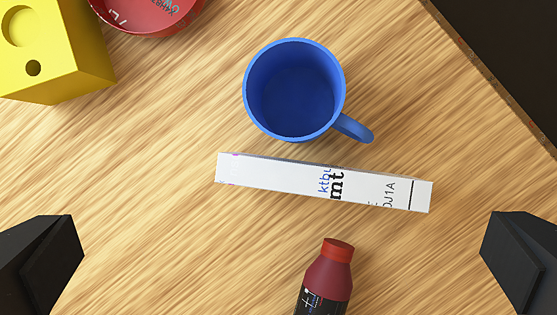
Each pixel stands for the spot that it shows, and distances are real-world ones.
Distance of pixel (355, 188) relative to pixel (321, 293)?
106 millimetres.
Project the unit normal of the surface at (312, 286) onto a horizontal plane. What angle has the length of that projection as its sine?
41°.
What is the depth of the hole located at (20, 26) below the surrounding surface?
9 millimetres.
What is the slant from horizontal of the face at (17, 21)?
0°.
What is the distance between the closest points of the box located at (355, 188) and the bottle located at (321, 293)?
45 millimetres.
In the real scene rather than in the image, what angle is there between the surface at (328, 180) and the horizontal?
0°.
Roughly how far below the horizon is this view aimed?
85°.
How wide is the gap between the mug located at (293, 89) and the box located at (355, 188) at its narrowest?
16 millimetres.
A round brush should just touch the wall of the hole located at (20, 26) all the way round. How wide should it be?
37 millimetres.
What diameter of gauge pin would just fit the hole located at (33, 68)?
15 millimetres.
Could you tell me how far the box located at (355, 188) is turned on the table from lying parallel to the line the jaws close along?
8°.
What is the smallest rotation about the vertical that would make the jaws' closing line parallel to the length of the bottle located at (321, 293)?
74°.
